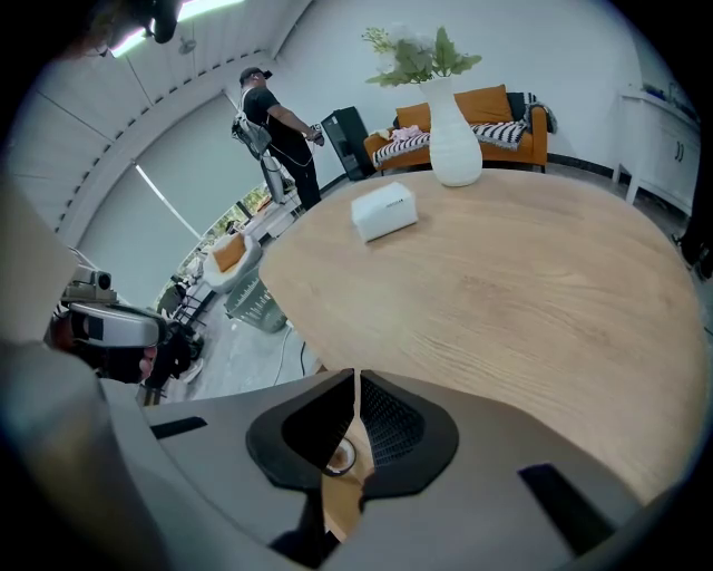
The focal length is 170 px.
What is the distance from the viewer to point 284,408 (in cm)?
6.0

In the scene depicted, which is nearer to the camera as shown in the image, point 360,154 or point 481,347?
point 481,347

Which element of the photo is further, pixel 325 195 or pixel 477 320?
pixel 325 195

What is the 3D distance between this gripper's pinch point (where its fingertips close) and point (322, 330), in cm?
11.0

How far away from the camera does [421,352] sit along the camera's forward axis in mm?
139

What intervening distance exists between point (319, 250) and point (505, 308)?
332mm

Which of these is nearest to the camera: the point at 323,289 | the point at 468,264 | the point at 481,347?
the point at 481,347

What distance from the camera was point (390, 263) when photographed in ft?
0.750

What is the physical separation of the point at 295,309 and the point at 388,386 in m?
0.216

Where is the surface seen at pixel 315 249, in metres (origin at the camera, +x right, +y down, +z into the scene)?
(-0.094, -0.086, 0.366)

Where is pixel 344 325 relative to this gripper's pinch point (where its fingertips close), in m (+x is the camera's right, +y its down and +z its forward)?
(-0.009, -0.008, 0.092)

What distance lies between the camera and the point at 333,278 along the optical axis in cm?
26.7

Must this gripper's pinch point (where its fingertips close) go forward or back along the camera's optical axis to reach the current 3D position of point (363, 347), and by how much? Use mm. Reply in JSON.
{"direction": "forward", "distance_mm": 63}

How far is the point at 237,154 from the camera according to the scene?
1.881 metres

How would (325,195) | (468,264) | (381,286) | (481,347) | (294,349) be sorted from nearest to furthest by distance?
(481,347)
(468,264)
(381,286)
(294,349)
(325,195)

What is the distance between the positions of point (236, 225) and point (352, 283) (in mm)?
2989

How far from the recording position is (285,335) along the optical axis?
945 millimetres

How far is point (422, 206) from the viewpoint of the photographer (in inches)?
11.14

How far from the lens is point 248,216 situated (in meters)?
2.448

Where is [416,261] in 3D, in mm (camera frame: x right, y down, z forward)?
(75, -34, 209)

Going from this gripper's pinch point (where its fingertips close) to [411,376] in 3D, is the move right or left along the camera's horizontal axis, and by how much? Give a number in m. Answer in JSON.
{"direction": "right", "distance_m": 0.053}

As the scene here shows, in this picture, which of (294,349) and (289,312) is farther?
(294,349)

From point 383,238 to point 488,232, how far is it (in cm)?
15.7

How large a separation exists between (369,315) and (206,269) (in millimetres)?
2758

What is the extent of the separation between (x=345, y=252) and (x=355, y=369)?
20.2cm

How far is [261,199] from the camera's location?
96.67 inches

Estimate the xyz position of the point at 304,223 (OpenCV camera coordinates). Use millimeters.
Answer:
(-181, -219, 540)
